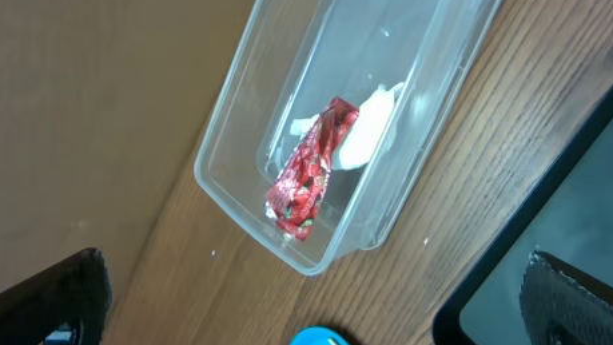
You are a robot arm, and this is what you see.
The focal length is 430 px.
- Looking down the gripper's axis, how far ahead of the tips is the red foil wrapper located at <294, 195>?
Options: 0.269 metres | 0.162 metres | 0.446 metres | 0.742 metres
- 0.269 metres
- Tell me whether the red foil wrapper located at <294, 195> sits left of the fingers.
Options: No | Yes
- Yes
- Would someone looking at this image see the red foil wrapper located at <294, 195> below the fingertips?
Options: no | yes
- no
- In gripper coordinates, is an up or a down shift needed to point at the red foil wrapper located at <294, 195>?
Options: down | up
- down
